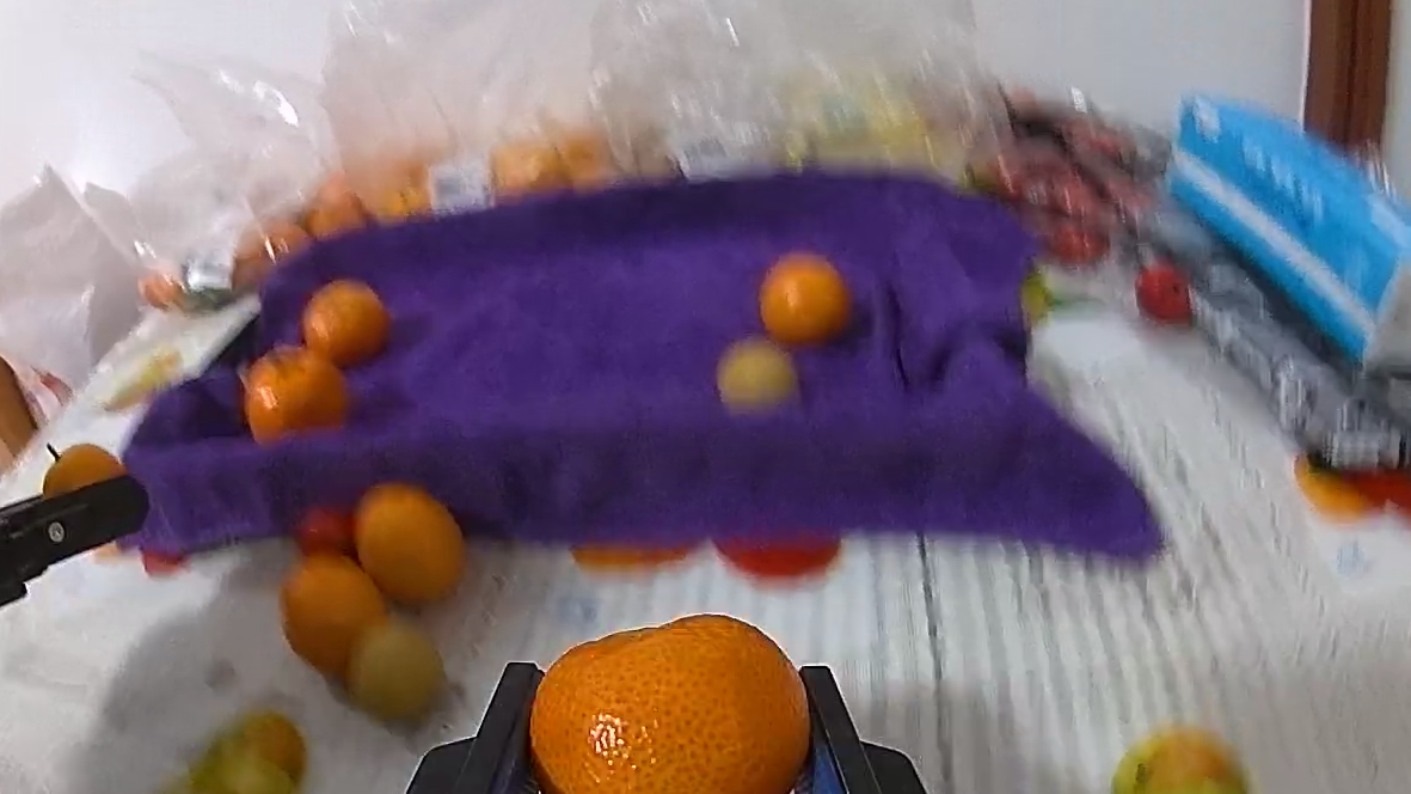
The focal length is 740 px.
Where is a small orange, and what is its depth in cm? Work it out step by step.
Location: (803, 297)
Opposite edges: (760, 298), (850, 298)
Size in the image = 850 - 760 = 90 px
Physical size ≈ 3.3 cm
Depth = focal length · physical size / size in the image = 740 · 3.3 / 90 = 27.1 cm
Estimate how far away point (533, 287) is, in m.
0.35
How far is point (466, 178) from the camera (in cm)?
42.9
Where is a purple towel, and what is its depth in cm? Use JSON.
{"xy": [936, 447], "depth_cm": 18.7}
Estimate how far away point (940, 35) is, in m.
0.27
